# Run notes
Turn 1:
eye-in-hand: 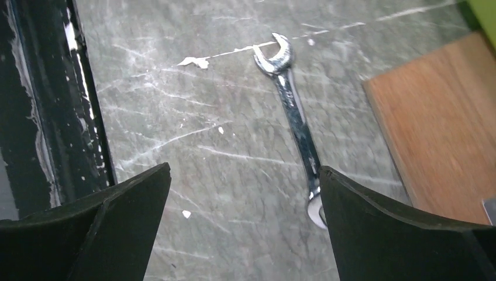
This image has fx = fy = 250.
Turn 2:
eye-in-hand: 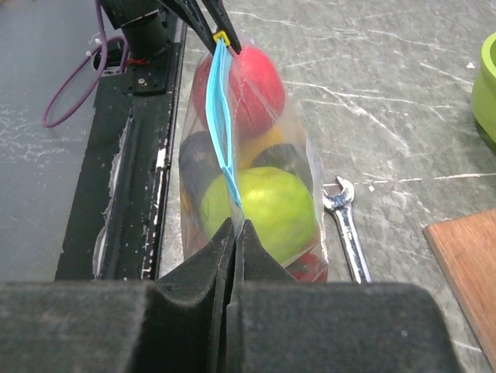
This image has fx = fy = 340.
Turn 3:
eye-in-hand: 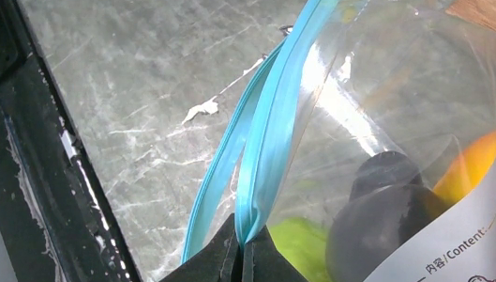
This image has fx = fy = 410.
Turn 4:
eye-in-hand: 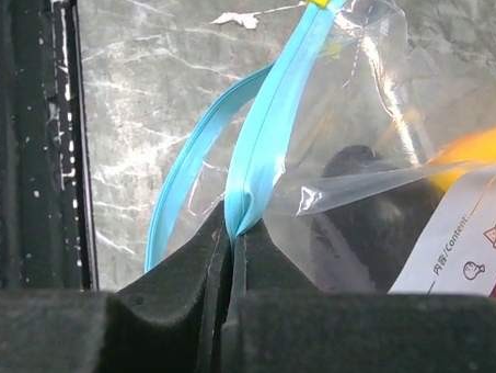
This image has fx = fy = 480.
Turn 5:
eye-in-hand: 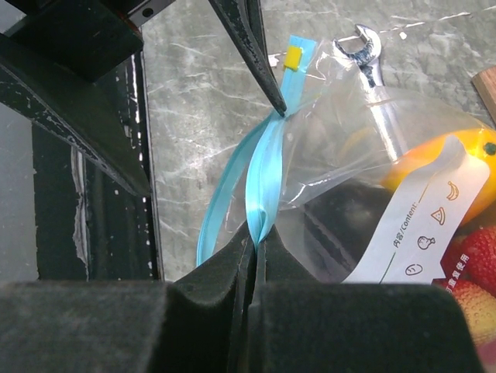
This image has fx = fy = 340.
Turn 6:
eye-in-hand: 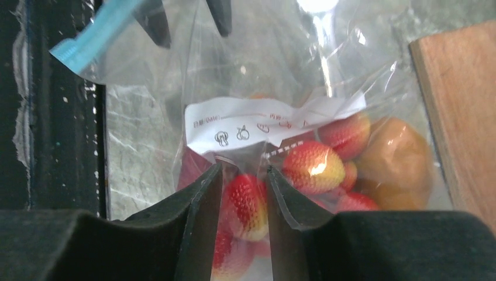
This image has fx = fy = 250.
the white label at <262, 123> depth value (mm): 167
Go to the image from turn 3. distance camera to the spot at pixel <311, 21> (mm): 161
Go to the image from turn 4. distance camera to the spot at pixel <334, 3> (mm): 179
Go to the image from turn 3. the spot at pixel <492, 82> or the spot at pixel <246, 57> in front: spot at pixel <492, 82>
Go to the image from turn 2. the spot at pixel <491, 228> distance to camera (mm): 354
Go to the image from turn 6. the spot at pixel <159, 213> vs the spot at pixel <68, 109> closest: spot at pixel <159, 213>
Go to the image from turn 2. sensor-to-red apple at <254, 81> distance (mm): 252
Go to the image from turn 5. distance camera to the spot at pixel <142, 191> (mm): 173
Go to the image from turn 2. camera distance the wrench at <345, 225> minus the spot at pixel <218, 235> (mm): 264
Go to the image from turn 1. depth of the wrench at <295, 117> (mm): 286
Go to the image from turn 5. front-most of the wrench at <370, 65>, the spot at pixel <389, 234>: spot at pixel <389, 234>
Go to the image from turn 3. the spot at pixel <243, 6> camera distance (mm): 355
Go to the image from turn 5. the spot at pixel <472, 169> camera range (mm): 156
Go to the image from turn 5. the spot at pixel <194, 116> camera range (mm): 330
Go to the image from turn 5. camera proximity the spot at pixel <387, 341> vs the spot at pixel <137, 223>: spot at pixel <387, 341>
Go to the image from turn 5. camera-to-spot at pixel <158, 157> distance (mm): 330
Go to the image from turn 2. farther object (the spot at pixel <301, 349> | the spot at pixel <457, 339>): spot at pixel <457, 339>
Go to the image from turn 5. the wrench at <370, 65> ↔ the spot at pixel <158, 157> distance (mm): 216
